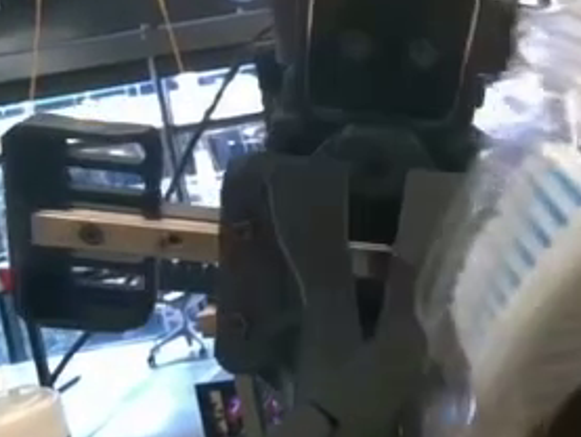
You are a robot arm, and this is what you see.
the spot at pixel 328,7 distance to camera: 18 centimeters.
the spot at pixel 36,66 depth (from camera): 490 centimeters.
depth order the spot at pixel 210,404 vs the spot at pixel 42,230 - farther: The spot at pixel 210,404.
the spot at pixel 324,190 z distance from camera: 16 centimeters.
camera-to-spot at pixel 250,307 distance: 17 centimeters.
